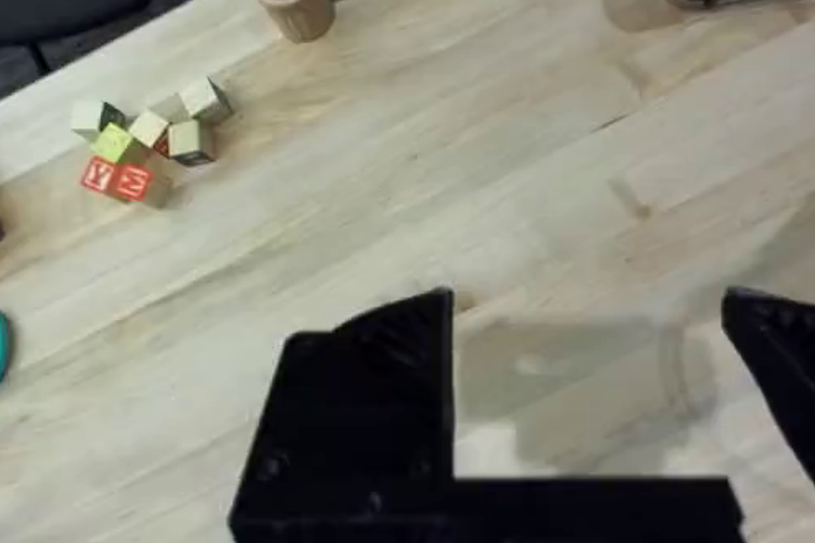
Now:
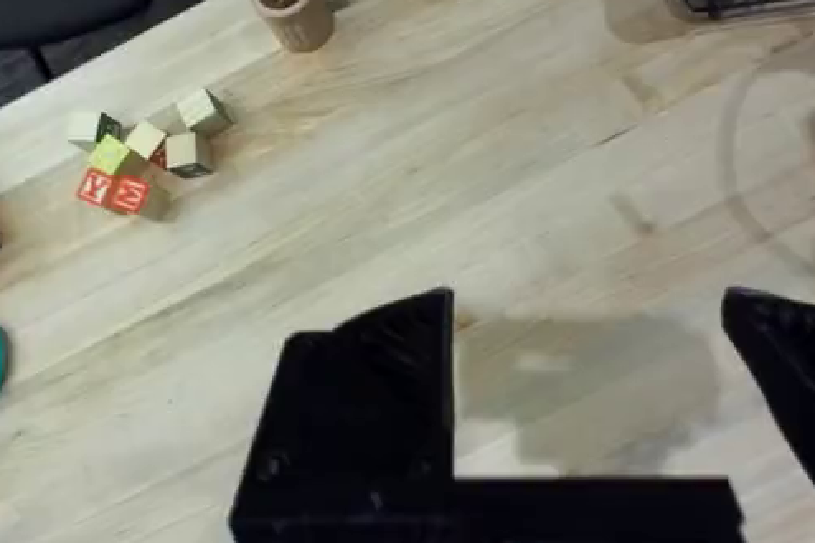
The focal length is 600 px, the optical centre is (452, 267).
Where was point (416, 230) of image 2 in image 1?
[416, 215]
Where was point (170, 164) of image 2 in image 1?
[173, 152]
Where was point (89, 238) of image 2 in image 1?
[93, 225]
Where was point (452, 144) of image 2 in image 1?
[452, 131]
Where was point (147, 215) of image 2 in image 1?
[150, 202]
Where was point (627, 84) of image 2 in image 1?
[624, 71]
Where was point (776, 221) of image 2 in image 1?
[771, 204]
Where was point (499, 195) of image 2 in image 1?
[498, 181]
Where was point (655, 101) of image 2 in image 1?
[652, 87]
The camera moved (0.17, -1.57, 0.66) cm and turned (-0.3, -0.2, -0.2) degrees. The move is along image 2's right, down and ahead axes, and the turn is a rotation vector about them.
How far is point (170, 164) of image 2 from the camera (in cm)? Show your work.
Match in image 1: (173, 152)
Lens distortion: small
With the camera's turn undone = (173, 152) rotated by (0.3, 0.2, 0.2) degrees = (176, 148)
Parallax in y = 148 − 164 = -16 px
Pixels from centre = 148 − 267 = -119 px
Depth = (focal length × move down − pixels from centre × move ahead) / parallax = (600 × (-1.57) − (-119) × 0.66) / (-16) = (-942 − (-78.54)) / (-16) = -863.46 / (-16) = 54.0 cm
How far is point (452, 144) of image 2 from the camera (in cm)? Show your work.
Match in image 1: (452, 131)
Lens distortion: small
With the camera's turn undone = (452, 131) rotated by (0.3, 0.2, 0.2) degrees = (455, 128)
Parallax in y = 128 − 144 = -16 px
Pixels from centre = 128 − 267 = -139 px
Depth = (focal length × move down − pixels from centre × move ahead) / parallax = (600 × (-1.57) − (-139) × 0.66) / (-16) = (-942 − (-91.74)) / (-16) = -850.26 / (-16) = 53.1 cm
